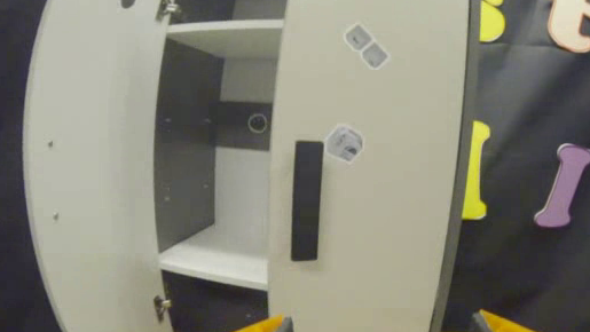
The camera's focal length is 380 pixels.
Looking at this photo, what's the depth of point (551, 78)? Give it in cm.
~83.0cm.
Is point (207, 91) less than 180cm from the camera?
Yes.
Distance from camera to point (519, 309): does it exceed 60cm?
Yes.
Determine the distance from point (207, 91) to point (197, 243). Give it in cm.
~35.6cm.
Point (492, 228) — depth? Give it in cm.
~93.0cm.
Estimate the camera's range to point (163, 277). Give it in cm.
~67.1cm.
